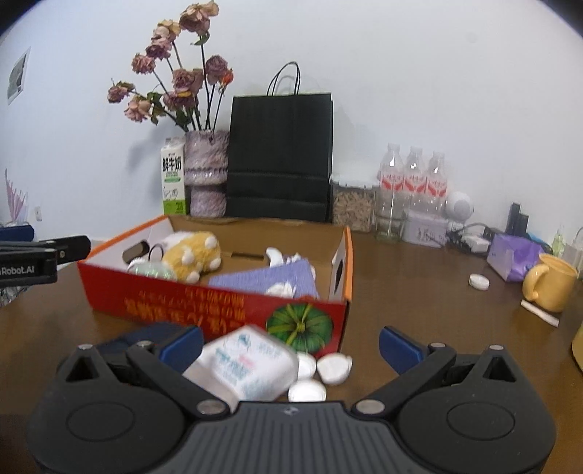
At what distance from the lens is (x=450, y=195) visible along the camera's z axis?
61.0 centimetres

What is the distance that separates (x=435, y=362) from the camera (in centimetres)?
7.5

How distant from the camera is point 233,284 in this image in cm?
35.8

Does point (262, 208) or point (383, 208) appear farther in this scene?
point (262, 208)

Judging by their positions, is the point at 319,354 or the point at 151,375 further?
the point at 319,354

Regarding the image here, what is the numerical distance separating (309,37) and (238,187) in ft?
1.585

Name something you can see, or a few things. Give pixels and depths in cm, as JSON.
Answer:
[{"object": "red-and-orange cardboard box", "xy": [233, 302], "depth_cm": 23.2}]

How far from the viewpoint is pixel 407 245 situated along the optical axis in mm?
573

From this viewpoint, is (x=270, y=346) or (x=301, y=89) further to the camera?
(x=301, y=89)

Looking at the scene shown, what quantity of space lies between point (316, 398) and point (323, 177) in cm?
50.9

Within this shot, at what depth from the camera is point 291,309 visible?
0.225m

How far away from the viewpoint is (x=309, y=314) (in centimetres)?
22.5

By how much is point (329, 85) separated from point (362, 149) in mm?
201

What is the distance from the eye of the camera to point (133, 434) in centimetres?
4.1

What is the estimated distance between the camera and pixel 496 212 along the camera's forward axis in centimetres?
62.8

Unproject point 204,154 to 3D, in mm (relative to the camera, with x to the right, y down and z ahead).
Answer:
(-224, -278, 630)

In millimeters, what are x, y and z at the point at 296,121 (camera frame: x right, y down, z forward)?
(10, -327, 570)

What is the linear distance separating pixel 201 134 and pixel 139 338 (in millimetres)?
570
